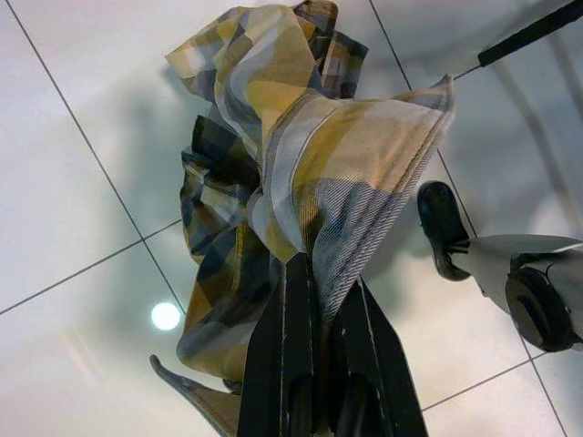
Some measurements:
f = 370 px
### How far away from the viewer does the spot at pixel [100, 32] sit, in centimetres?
63.2

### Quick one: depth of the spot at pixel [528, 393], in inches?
28.9

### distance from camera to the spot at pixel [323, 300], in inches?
3.1

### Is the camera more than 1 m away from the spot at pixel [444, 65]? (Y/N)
N

